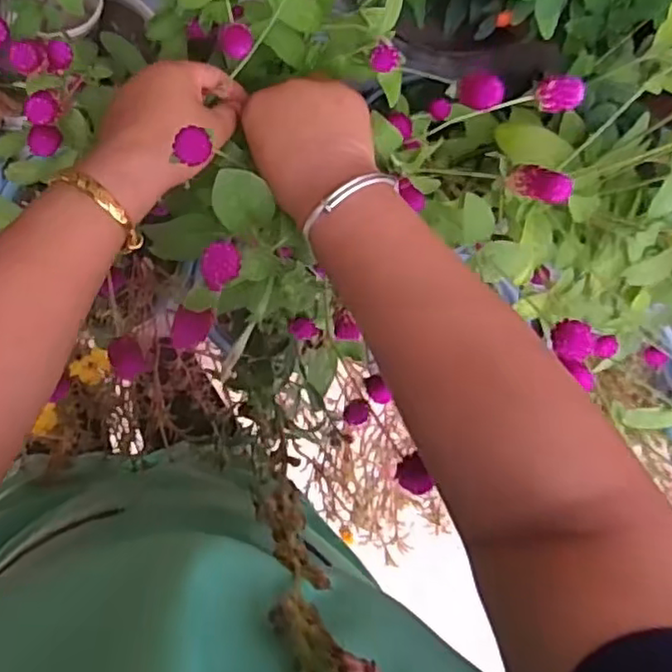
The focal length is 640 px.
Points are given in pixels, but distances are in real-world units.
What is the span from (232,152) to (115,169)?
4.06 inches

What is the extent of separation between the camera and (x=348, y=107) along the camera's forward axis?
38.6cm

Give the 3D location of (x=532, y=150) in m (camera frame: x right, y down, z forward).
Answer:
(0.133, -0.136, 0.466)

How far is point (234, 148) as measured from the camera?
40.4cm

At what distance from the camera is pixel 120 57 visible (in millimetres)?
468

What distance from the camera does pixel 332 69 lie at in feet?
1.38

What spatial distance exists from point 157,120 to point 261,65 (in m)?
0.14

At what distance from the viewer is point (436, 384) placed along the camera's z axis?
31.9 centimetres

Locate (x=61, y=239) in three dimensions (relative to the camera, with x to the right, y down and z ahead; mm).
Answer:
(-137, -49, 296)

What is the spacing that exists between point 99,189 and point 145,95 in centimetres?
7.3

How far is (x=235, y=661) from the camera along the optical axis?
20.1 centimetres

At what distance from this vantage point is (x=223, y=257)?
290 mm

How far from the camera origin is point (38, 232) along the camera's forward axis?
0.956 ft

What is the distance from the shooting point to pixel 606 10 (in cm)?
52.8

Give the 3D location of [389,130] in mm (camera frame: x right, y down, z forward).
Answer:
(31, -136, 408)
